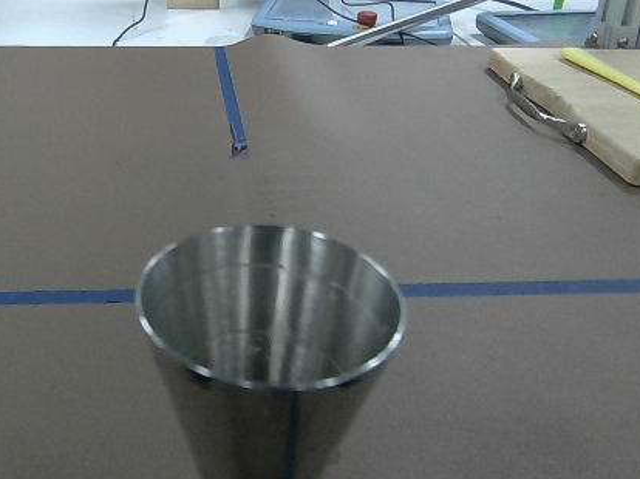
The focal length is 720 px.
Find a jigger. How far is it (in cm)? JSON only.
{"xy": [274, 325], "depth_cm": 15.2}
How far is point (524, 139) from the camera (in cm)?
49.5
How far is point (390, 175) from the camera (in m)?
0.442
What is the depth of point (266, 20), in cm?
110.2
